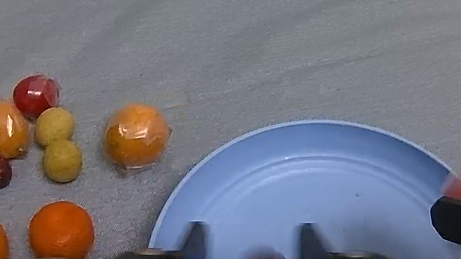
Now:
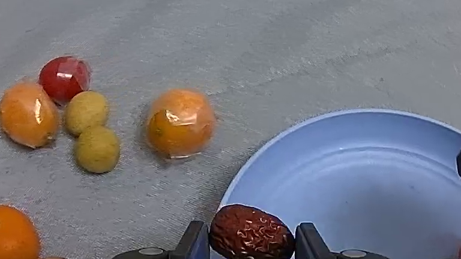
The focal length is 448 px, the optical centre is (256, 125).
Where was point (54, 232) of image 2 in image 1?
[22, 236]
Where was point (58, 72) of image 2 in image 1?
[29, 90]
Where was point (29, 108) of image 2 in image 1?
[1, 123]
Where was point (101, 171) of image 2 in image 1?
[65, 180]
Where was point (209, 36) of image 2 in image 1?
[173, 51]
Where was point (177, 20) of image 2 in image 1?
[143, 36]
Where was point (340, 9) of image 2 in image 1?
[302, 20]
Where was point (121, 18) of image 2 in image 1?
[92, 36]
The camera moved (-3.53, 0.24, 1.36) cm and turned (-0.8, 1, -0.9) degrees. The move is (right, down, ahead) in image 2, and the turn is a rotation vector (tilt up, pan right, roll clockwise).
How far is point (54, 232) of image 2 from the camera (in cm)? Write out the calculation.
Match in image 1: (22, 236)
Lens distortion: too large to triangulate
Depth by eye ≈ 22.1 cm
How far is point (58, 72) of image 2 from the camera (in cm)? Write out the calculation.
Match in image 1: (29, 90)
Lens distortion: too large to triangulate
Depth by eye ≈ 26.5 cm
